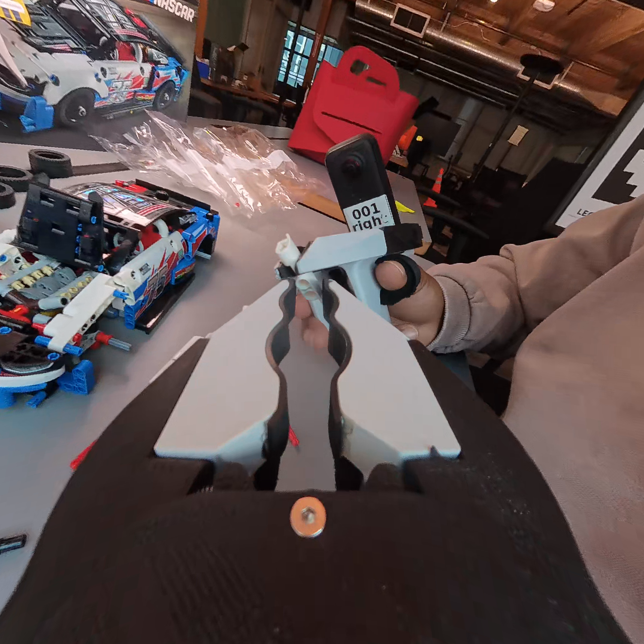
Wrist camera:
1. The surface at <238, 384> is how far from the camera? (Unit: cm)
7.9 centimetres.
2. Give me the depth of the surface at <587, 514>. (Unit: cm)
17.6 centimetres.
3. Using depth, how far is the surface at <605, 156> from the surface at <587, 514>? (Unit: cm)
74.3 centimetres.
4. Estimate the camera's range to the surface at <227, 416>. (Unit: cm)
7.1 centimetres.
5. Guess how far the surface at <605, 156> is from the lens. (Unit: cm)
61.1 centimetres.
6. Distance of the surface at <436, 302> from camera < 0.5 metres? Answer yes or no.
Yes.
